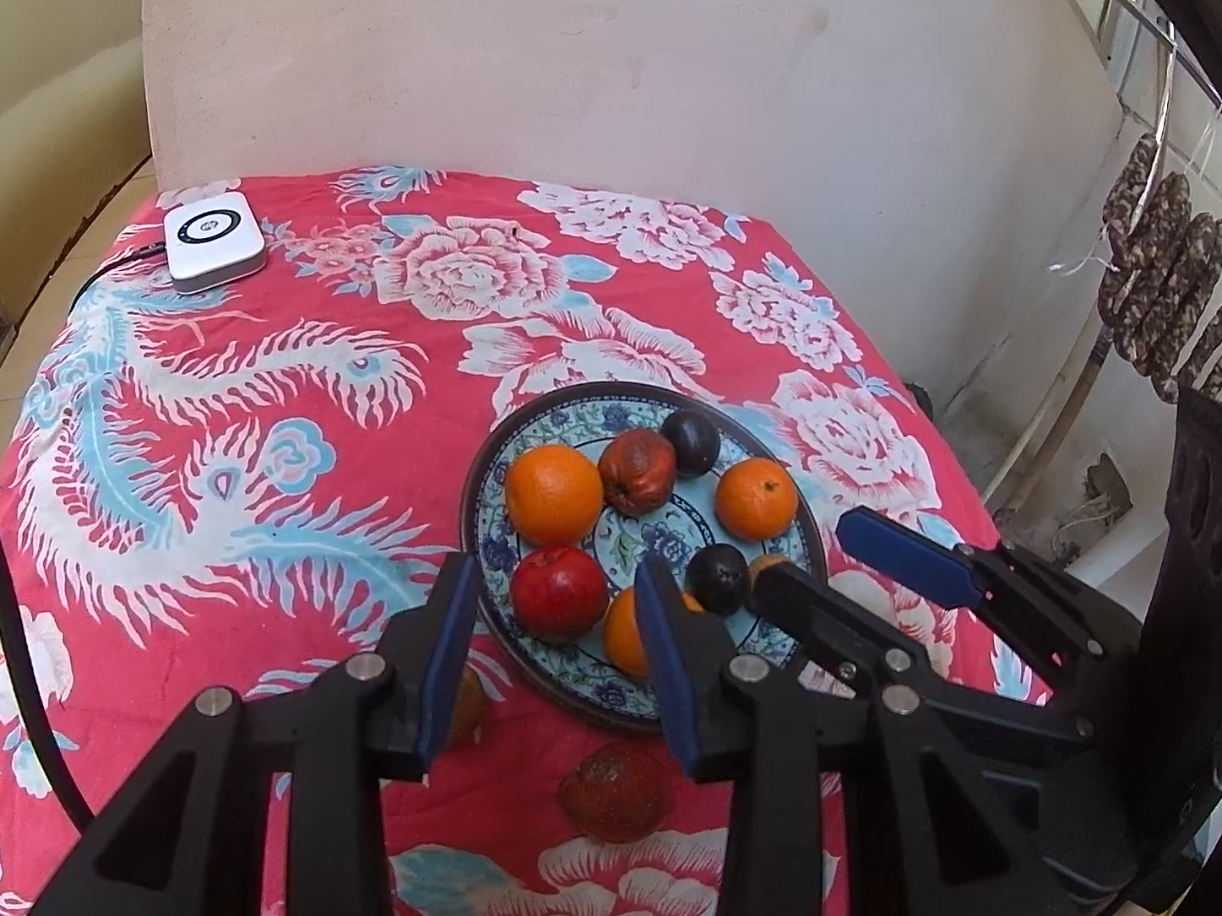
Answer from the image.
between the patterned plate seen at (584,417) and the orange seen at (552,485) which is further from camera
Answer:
Between the patterned plate seen at (584,417) and the orange seen at (552,485), the more distant from the lens is the patterned plate.
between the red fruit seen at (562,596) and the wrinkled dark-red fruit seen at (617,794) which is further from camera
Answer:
Between the red fruit seen at (562,596) and the wrinkled dark-red fruit seen at (617,794), the more distant from the lens is the red fruit.
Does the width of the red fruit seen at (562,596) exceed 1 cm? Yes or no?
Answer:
yes
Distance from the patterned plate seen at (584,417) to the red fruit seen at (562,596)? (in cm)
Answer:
Straight-line distance, the red fruit seen at (562,596) to the patterned plate seen at (584,417): 9.5 cm.
